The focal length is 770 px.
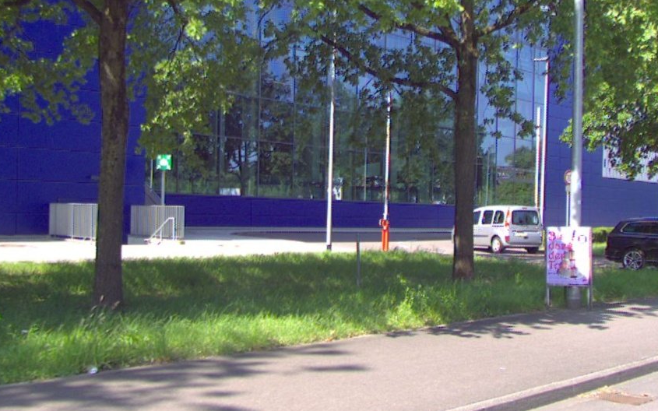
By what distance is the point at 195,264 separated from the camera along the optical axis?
17426mm

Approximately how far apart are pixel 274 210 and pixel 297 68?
24.3 metres

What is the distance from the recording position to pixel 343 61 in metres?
18.1

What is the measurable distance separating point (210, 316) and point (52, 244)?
14113mm

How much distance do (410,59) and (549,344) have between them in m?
9.51

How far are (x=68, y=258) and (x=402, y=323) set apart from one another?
31.6 ft

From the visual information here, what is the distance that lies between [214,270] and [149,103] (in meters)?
3.81

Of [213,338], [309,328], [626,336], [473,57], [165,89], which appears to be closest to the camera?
[213,338]

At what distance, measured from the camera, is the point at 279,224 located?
42.4m

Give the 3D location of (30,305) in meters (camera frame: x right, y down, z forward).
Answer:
(-4.57, 1.47, 11.37)

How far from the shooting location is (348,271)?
19.0m

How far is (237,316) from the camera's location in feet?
30.1

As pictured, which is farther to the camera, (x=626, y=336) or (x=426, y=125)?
(x=426, y=125)

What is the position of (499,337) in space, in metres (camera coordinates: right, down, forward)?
(1.95, 1.47, 9.22)

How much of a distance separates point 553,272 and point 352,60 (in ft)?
20.5

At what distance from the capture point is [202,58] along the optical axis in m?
17.7

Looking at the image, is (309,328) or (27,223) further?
(27,223)

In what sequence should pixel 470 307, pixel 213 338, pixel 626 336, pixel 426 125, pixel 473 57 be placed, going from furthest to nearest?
pixel 426 125 → pixel 473 57 → pixel 470 307 → pixel 626 336 → pixel 213 338

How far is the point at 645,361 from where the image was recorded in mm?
8416

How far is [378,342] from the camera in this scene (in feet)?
27.6

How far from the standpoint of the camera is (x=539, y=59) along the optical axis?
17.3m

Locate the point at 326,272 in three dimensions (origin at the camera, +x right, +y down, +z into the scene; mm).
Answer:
(-93, 1560, 18564)

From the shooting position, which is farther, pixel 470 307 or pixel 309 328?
pixel 470 307
